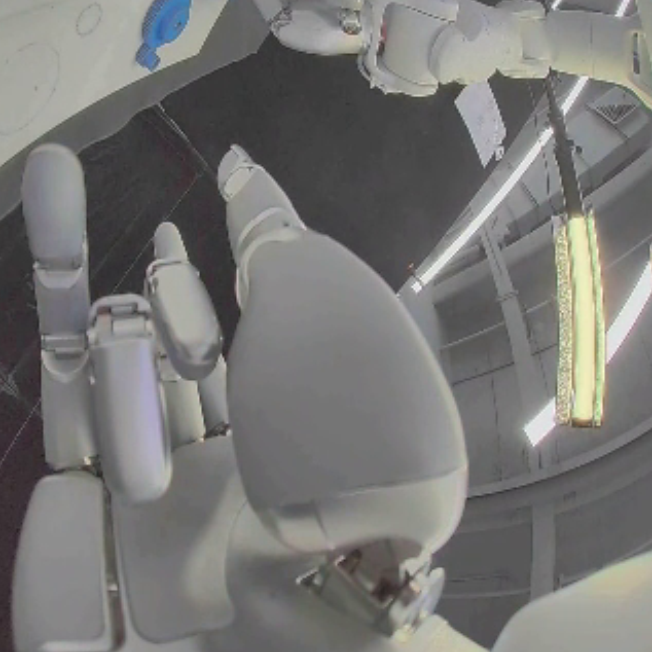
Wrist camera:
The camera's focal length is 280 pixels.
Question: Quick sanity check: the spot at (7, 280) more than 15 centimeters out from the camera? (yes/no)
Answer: Yes.

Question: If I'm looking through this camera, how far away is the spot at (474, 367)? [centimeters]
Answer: About 255.8 centimeters.

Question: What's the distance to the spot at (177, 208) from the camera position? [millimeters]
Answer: 722 millimeters or so.

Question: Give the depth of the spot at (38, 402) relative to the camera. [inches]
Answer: About 15.7 inches from the camera.

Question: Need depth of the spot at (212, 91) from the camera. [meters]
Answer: Maybe 0.746 meters.

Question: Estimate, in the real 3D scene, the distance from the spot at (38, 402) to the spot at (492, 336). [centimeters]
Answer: Just about 311.7 centimeters.

